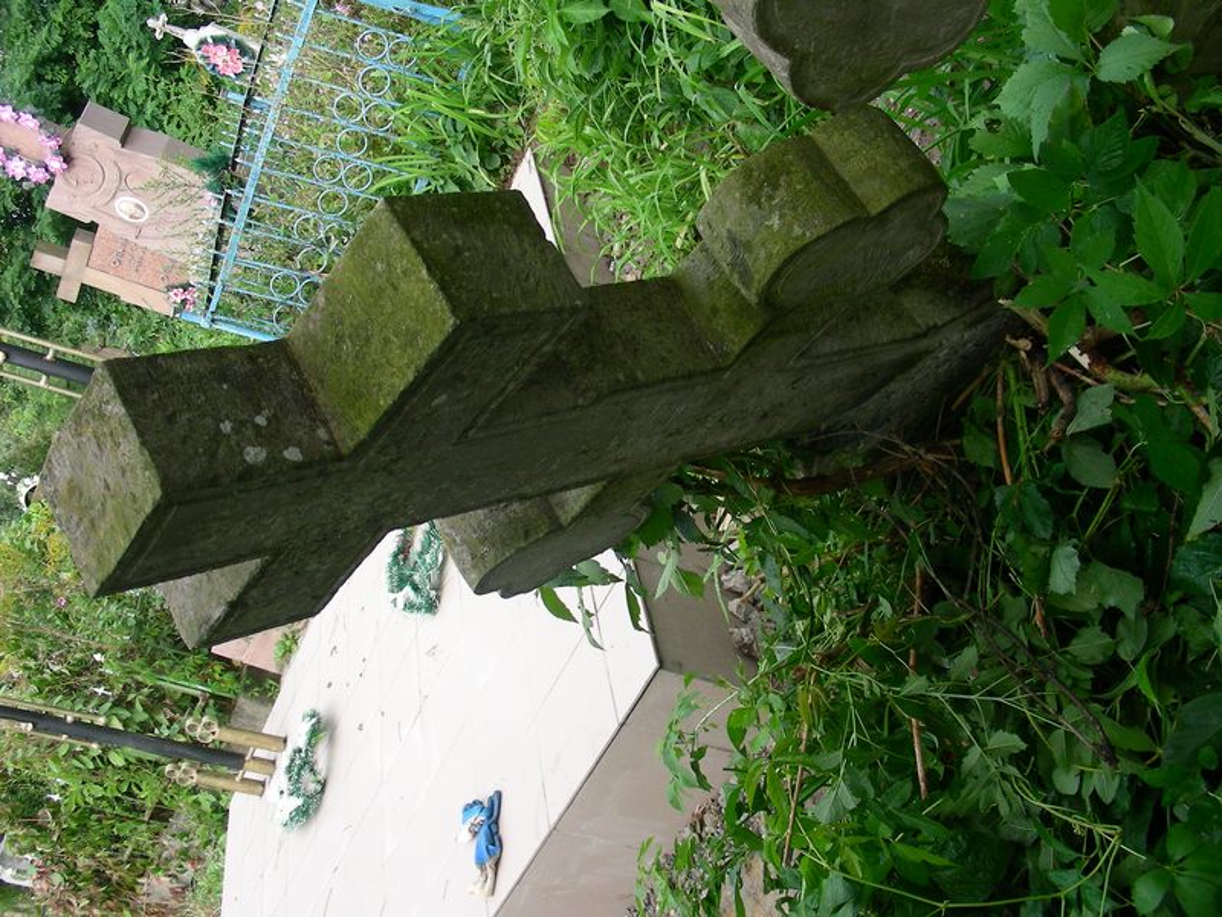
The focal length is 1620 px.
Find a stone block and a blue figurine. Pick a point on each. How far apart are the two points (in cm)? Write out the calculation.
Stone block: at (518, 384), depth ~ 197.4 cm
Blue figurine: at (484, 841), depth ~ 364.5 cm
Gap in the image plane ~ 96.7 cm
Depth gap = 364.5 - 197.4 = 167.1 cm
Total distance = sqrt(gap in the image plane**2 + depth gap**2) = sqrt(96.7**2 + 167.1**2) = 193.1 cm
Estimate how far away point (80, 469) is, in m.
1.903
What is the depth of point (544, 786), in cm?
352.0
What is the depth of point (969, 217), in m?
2.247
